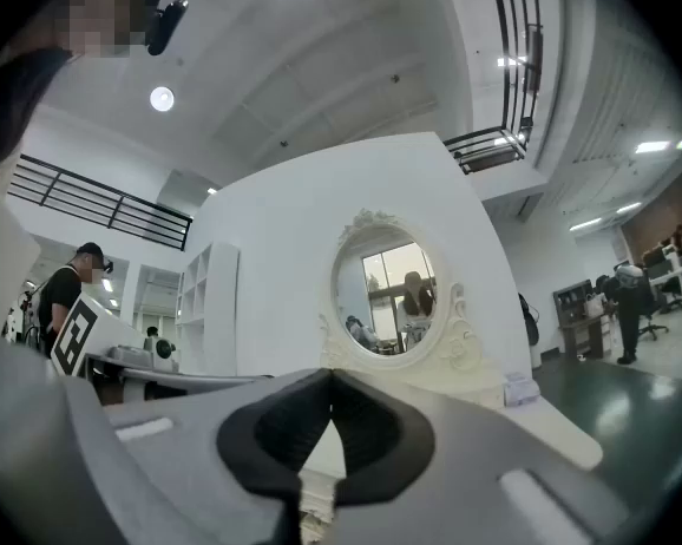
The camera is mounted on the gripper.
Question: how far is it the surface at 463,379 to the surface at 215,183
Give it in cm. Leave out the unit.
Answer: 600.7

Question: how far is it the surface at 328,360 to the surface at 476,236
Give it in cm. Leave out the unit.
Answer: 82.7

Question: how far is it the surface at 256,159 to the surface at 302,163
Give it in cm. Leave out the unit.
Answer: 472.4

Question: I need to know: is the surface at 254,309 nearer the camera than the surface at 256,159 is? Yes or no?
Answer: Yes.

